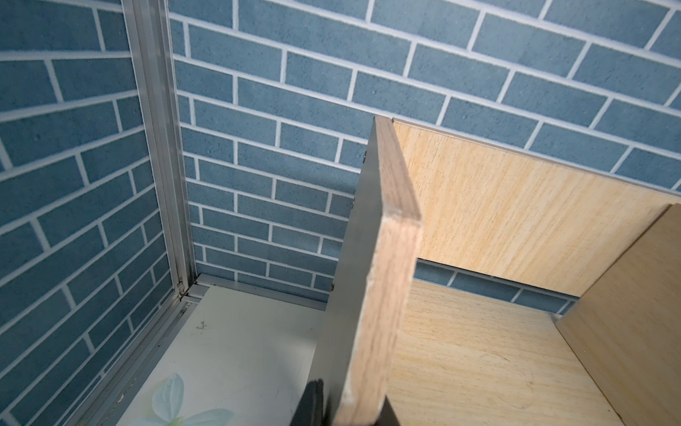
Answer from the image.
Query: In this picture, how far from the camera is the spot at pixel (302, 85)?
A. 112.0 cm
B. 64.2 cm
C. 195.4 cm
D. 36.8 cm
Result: D
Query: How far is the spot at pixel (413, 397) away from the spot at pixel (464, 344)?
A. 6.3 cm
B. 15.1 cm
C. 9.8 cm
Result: A
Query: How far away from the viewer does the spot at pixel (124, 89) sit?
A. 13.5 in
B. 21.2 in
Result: A
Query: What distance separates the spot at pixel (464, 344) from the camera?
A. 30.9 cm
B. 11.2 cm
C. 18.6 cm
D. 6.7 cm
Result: C
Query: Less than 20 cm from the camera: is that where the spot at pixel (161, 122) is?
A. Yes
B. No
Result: B
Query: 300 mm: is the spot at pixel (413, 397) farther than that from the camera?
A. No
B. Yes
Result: A
